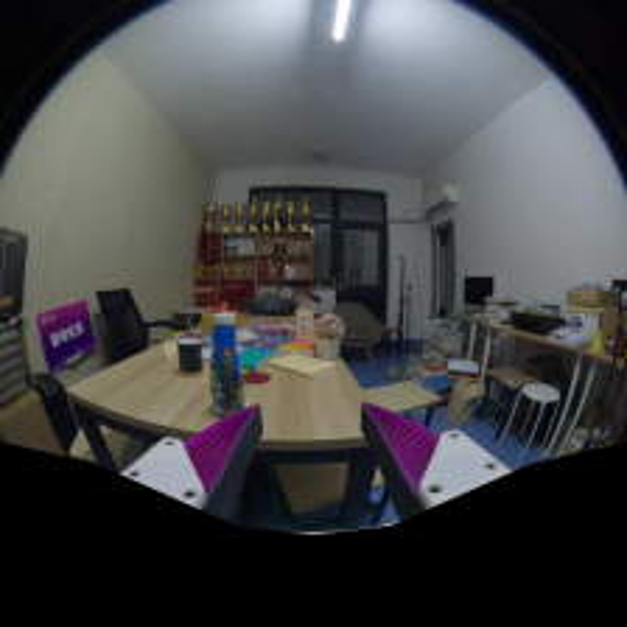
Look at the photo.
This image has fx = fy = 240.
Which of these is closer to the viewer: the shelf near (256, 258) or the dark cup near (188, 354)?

the dark cup

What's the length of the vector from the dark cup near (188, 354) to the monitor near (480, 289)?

~294 centimetres

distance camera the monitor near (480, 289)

~240 centimetres

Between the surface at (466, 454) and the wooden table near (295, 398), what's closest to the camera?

the surface at (466, 454)

